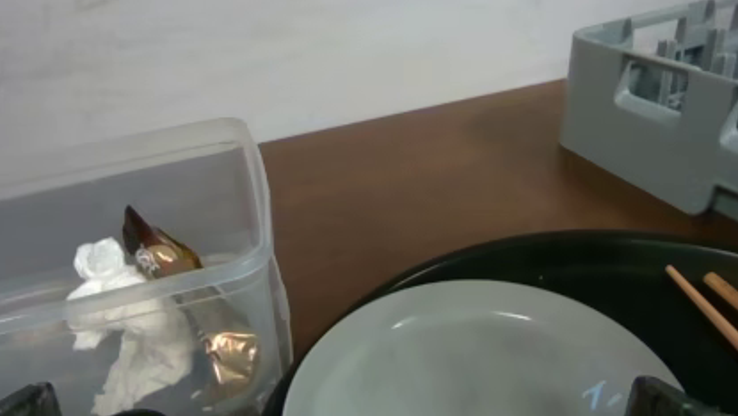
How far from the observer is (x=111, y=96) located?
0.561 m

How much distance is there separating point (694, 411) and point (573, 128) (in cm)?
47.8

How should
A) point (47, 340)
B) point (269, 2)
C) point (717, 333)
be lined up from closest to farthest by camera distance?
point (47, 340)
point (717, 333)
point (269, 2)

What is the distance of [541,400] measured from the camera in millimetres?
294

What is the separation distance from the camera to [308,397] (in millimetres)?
289

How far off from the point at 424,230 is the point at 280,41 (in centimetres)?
26.5

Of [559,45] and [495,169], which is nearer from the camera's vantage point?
[495,169]

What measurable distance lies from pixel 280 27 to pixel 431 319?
0.362 metres

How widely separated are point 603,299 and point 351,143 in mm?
321

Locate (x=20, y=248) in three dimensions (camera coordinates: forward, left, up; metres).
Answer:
(0.403, 0.250, -0.029)

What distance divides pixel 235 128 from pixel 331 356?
0.170 metres

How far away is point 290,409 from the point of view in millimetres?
277

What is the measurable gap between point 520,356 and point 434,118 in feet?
1.204

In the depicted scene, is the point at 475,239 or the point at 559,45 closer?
the point at 475,239

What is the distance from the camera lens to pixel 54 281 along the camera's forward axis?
418 millimetres

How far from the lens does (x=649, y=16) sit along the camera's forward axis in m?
0.535

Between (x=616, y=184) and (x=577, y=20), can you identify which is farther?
(x=577, y=20)

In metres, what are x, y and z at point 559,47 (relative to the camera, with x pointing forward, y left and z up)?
(0.682, -0.222, 0.188)

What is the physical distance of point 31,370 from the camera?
9.58 inches

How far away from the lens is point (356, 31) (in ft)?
1.977

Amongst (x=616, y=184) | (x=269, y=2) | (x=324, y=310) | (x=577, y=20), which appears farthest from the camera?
(x=577, y=20)

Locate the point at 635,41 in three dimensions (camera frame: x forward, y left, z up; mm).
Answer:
(541, -246, 154)

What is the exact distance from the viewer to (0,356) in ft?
0.773
